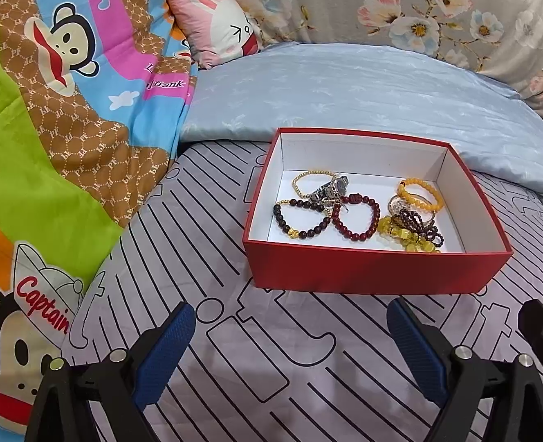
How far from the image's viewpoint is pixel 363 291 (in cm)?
20.0

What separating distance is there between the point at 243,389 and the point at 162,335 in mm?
119

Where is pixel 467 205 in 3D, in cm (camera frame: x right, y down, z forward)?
(21.8, -1.9, 21.8)

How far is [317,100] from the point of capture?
423 millimetres

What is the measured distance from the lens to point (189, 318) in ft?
0.329

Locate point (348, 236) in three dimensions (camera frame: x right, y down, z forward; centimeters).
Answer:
(7.8, 1.5, 24.5)

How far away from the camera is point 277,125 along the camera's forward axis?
360mm

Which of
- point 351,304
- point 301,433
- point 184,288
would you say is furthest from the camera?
point 184,288

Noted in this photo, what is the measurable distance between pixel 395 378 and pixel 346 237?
0.475ft

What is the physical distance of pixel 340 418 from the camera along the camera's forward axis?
0.135m

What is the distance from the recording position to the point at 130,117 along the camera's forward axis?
0.367m

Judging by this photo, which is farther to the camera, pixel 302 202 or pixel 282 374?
pixel 302 202

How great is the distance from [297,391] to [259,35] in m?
1.178

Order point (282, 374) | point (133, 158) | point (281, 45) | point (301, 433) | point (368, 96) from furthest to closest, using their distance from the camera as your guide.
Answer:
1. point (281, 45)
2. point (368, 96)
3. point (133, 158)
4. point (282, 374)
5. point (301, 433)

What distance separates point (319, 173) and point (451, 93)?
0.559 m

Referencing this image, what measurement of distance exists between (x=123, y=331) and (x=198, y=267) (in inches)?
4.01

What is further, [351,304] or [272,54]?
[272,54]

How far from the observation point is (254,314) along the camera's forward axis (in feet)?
0.662

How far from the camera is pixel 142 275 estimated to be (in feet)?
0.772

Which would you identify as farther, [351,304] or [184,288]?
[184,288]

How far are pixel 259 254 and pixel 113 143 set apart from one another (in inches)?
12.76

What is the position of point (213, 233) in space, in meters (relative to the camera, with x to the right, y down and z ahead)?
(-0.063, 0.013, 0.269)

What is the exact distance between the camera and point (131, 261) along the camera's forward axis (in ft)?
0.817
